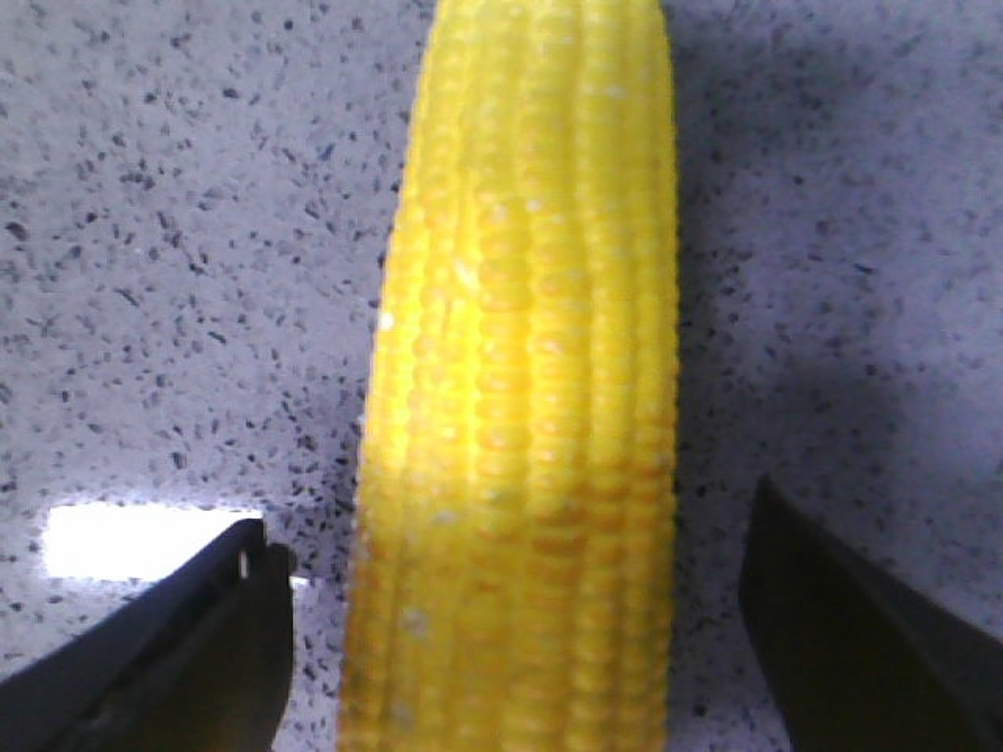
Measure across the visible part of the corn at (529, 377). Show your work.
Actual size ≈ 4.6 cm
Endpoints: (373, 370), (674, 384)
Apparent size = √((674 − 373)² + (384 − 370)²) = 301 px
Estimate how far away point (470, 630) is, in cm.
10.5
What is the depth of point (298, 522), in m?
0.151
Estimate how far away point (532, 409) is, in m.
0.106
